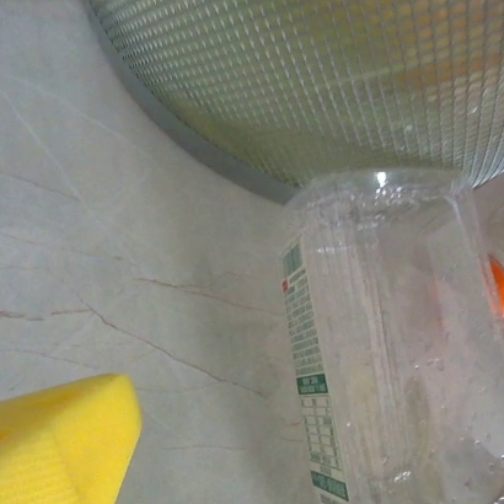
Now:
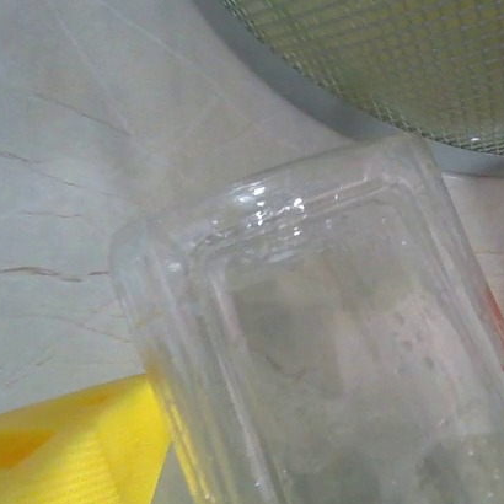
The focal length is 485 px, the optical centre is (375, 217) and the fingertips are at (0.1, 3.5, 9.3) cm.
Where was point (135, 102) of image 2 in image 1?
[84, 174]
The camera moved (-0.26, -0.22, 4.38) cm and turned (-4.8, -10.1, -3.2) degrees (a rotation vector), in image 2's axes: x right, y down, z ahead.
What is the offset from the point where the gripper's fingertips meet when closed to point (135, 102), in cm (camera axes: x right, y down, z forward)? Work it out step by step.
Match in image 1: (84, 174)
Lens distortion: small
With the camera's turn undone = (84, 174) rotated by (4.8, 10.1, 3.2) degrees = (191, 125)
Shift in x = 191 - 135 = 56 px
Pixels from centre = 191 - 375 = -184 px
Depth = (focal length × move right - pixels from centre × move ahead) / shift = (485 × (-0.26) - (-184) × 4.38) / 56 = (-126.1 - (-805.92)) / 56 = 679.82 / 56 = 12.1 cm
Right of the camera = (x - centre x) × depth / focal length = (135 - 375) × 12.1 / 485 = -6.0 cm
Down from the camera = (y - centre y) × depth / focal length = (102 - 217) × 12.1 / 485 = -2.9 cm
Offset = (right, down, depth) - fingertips = (-6.0, -2.9, 12.1) - (0.1, 3.5, 9.3) = (-6.1, -6.4, 2.8) cm
Would the fingertips close on that exact spot? no
